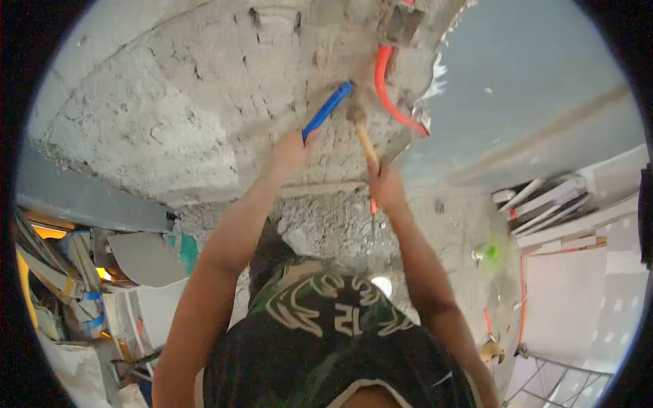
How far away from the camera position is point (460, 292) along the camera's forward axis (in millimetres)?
1642

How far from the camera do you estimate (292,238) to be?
1.332 meters

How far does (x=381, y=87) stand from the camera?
0.373m

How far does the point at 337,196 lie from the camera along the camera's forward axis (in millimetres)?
1390

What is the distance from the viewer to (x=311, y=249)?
1.372m

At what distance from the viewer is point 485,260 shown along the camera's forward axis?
1680mm

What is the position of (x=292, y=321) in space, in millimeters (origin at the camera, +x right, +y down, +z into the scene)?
(-55, 128, 227)

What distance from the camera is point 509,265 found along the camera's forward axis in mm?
1659

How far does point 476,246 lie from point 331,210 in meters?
1.476

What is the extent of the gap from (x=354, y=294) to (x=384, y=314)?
2.33 inches

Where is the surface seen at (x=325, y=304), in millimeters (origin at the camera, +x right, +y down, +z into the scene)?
(-16, 124, 276)

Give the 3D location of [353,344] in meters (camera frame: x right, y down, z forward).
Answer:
(0.020, 0.160, 0.224)

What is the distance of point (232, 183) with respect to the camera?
1041 millimetres

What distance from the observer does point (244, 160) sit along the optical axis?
800 millimetres
